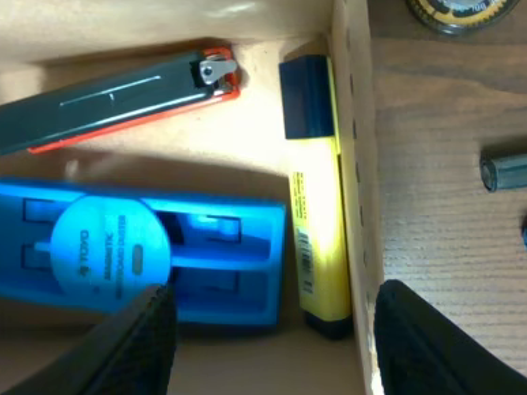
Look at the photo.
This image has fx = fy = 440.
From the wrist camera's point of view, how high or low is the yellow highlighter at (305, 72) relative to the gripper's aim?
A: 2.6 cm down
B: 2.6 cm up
B
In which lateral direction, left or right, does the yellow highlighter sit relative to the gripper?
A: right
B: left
A
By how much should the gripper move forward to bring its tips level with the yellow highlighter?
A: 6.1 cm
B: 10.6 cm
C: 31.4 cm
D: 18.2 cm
B
